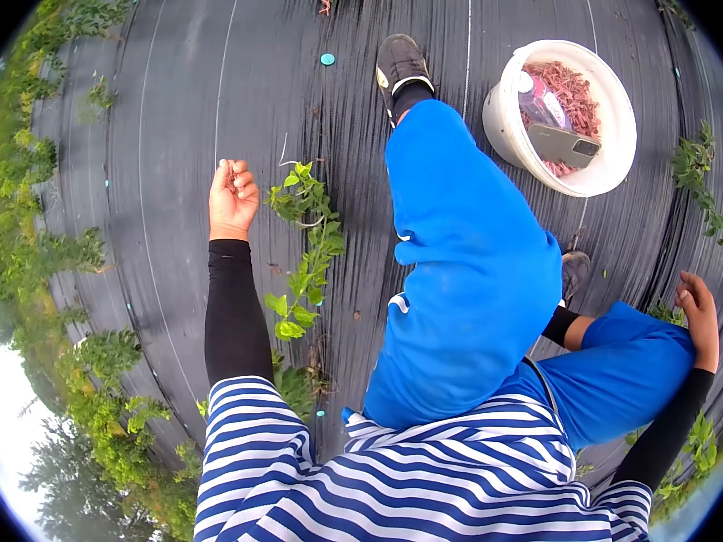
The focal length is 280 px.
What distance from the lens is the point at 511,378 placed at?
1.122ft

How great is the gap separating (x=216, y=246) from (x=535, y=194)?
63.4cm

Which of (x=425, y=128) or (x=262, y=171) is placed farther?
(x=262, y=171)

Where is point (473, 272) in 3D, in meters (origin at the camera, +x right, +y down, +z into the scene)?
(0.069, 0.001, 0.162)

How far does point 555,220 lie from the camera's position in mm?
519

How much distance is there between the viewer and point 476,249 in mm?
163

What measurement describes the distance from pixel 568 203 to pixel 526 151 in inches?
11.88

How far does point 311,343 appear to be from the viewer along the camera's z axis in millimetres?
791

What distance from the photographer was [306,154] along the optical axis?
0.56 meters

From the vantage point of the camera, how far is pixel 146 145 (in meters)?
0.63

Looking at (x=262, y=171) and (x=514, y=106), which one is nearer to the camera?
(x=514, y=106)

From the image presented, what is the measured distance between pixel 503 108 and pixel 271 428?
19.21 inches

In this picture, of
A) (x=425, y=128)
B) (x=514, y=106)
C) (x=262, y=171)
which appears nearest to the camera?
(x=425, y=128)

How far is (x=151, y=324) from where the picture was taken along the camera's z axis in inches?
38.36

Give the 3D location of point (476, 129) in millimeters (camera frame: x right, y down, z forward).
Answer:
(240, -297, 492)

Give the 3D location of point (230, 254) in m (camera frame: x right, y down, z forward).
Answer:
(-0.193, -0.025, 0.378)

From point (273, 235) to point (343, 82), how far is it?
40.1 cm

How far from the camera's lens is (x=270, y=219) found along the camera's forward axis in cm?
64.7

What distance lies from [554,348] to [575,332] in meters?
0.25

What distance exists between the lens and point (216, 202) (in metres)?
0.37

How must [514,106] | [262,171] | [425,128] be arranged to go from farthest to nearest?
[262,171], [514,106], [425,128]

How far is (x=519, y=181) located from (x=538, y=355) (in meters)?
0.50
